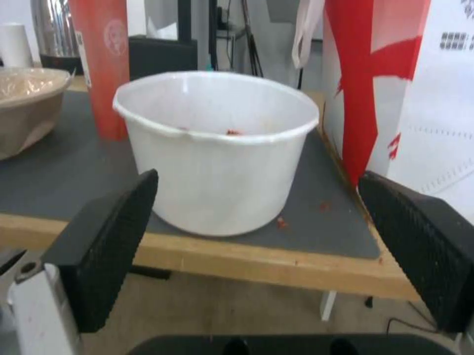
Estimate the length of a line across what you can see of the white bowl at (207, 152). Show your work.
Actual span ~ 16.6 cm
Endpoints: (131, 146), (297, 161)
Span in pixels = sqrt((297 - 131)**2 + (161 - 146)**2) = 167 px
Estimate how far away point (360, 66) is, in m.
0.295
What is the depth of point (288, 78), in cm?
299.9
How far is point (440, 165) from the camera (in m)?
0.254
